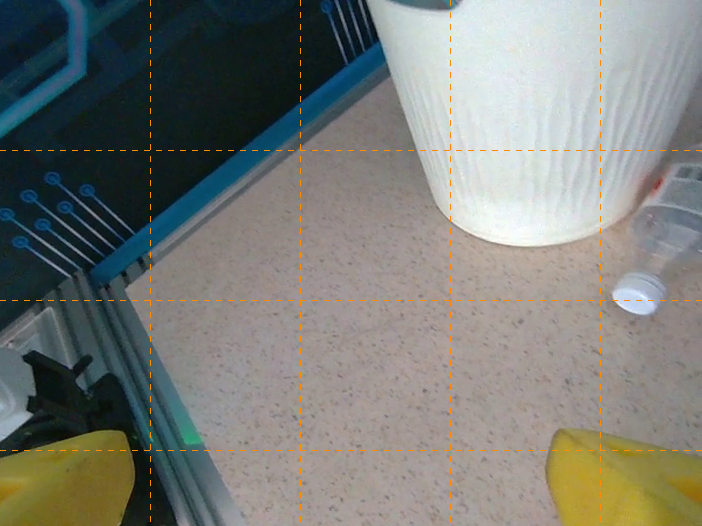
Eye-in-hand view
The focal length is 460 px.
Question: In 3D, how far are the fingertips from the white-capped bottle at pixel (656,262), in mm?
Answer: Approximately 361 millimetres

